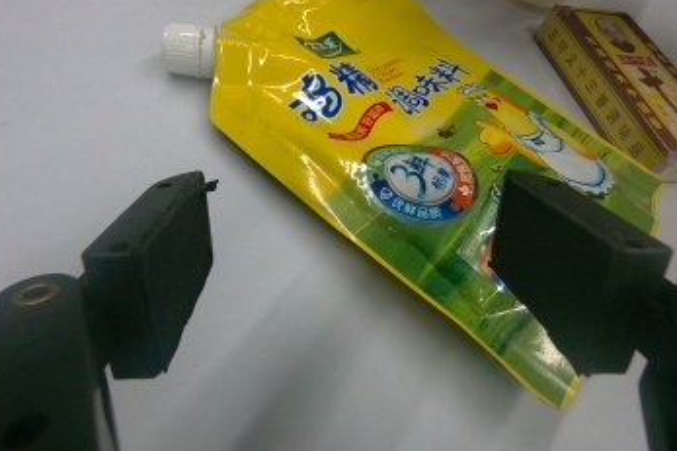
Side to side, the width of the white cap at x=190, y=40 is about 20 mm.
